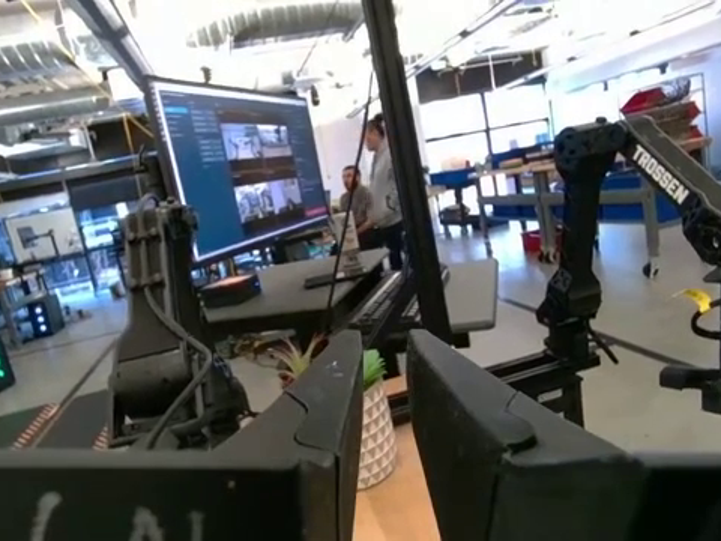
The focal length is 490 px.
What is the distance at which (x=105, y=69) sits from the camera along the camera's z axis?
4315 millimetres

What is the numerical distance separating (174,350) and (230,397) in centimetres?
32.4

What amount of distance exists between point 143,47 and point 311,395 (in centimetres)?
376.7

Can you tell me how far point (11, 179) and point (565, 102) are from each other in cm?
629.2

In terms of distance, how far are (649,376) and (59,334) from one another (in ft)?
18.195

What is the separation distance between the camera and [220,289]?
45.86 inches

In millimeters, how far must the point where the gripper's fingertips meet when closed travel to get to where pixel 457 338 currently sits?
899

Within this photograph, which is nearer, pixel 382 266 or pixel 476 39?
pixel 382 266

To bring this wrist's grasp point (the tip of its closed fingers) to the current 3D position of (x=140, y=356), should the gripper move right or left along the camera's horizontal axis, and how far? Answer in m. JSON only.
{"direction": "left", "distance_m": 0.192}

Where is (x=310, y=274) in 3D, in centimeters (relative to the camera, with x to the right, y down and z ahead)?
(-14.2, 1.1, 135.7)

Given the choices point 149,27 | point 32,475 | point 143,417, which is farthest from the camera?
point 149,27

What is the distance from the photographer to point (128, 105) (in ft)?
16.489

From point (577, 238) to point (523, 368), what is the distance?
0.790 feet

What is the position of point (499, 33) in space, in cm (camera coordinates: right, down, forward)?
(154.4, -264.1, 550.5)

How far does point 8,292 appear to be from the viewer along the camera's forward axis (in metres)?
4.947

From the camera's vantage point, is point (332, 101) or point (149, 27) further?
point (332, 101)

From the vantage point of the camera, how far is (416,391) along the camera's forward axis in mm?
93

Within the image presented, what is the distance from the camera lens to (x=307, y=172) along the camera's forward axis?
60.65 inches

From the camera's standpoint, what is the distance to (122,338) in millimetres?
414

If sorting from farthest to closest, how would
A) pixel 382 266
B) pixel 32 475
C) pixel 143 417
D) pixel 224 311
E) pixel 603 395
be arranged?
pixel 603 395, pixel 382 266, pixel 224 311, pixel 143 417, pixel 32 475

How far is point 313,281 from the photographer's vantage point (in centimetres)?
122.6

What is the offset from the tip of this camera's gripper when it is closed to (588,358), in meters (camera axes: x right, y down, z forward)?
(0.386, 0.131, 0.743)

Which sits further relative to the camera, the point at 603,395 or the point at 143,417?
the point at 603,395

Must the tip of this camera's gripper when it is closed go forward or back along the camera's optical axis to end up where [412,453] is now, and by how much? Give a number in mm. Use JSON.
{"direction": "forward", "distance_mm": 586}

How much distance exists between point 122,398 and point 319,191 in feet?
4.168

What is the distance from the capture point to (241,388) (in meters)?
0.749

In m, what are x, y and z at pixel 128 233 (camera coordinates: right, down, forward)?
(-0.245, -0.039, 0.499)
